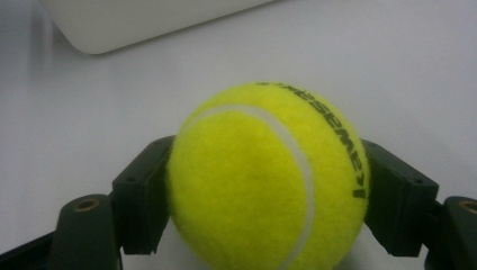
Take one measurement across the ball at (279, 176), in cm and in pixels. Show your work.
True span: about 5.8 cm
Edges: (168, 176), (368, 176)
Span in pixels = 368 - 168 = 200 px
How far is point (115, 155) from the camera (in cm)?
13.8
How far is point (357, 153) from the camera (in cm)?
6.7
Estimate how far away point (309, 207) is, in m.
0.060
